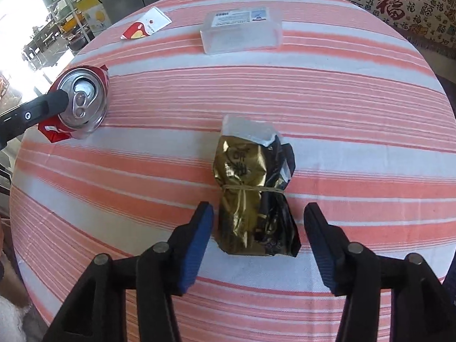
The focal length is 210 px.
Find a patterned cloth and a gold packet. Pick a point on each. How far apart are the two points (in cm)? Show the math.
Patterned cloth: pixel (362, 111), depth ≈ 16.7 cm
Gold packet: pixel (252, 165), depth ≈ 11.7 cm
Difference across the image ≈ 10.2 cm
Depth difference = 16.7 − 11.7 = 5.0 cm
Total distance = √(difference across the image² + depth difference²) = √(10.2² + 5.0²) = 11.4 cm
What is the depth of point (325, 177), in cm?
14.2
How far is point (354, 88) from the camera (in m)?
0.181
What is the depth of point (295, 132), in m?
0.162
